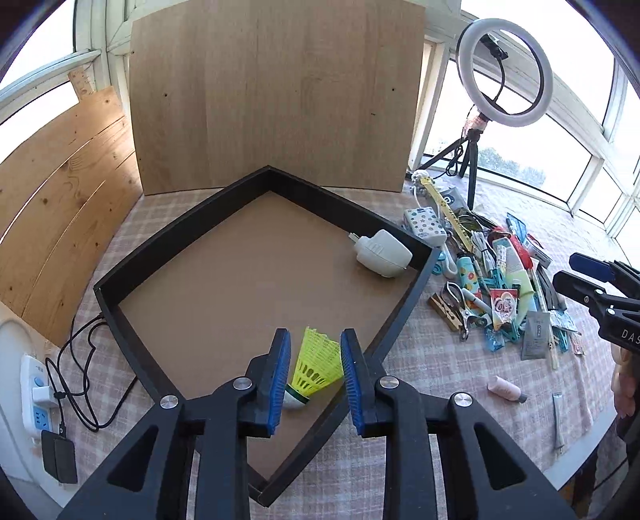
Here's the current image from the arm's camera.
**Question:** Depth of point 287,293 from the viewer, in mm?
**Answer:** Approx. 298 mm

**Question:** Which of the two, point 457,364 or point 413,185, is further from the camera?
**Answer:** Point 413,185

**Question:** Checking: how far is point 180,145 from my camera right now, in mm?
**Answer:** Approx. 368 mm

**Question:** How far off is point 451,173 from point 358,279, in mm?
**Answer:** Approx. 476 mm

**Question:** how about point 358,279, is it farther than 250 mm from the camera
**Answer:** Yes

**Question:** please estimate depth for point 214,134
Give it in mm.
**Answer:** Approx. 365 mm

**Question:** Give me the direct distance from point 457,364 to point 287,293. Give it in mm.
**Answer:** Approx. 231 mm

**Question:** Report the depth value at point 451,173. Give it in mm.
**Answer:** Approx. 552 mm

